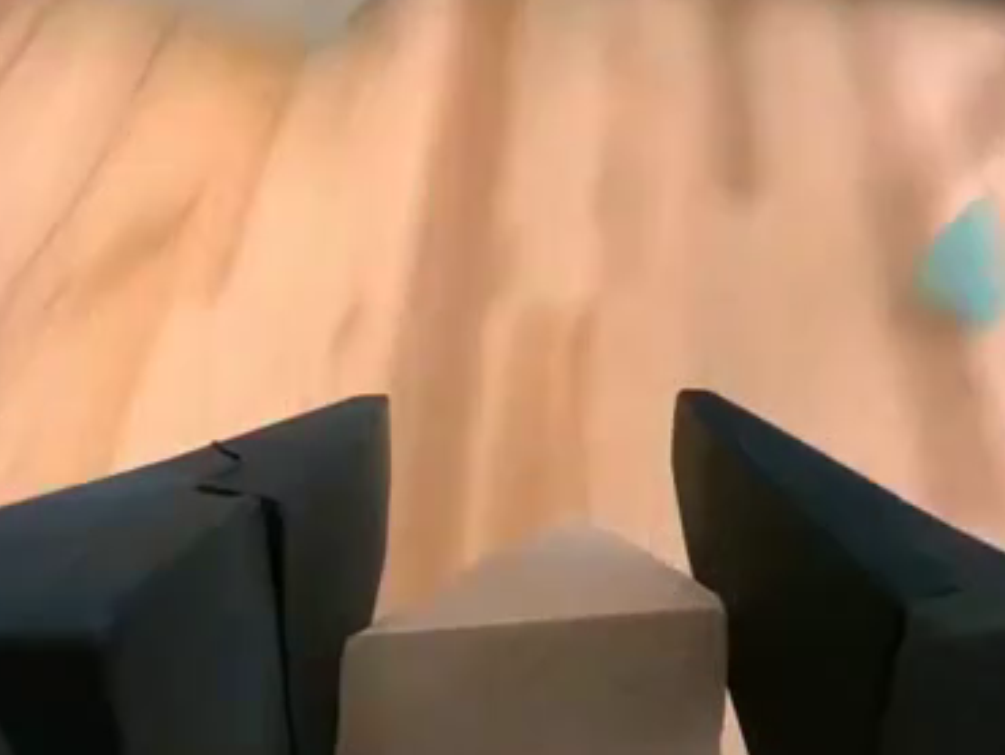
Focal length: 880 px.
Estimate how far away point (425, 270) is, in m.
0.39
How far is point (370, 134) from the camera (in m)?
0.43
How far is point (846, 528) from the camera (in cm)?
7.0
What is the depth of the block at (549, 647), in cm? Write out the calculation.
True span ~ 3.7 cm
Endpoints: (349, 647), (723, 647)
Span in the image = 723 - 349 = 374 px
Distance = focal length * true span / span in the image = 880 * 3.7 / 374 = 8.7 cm
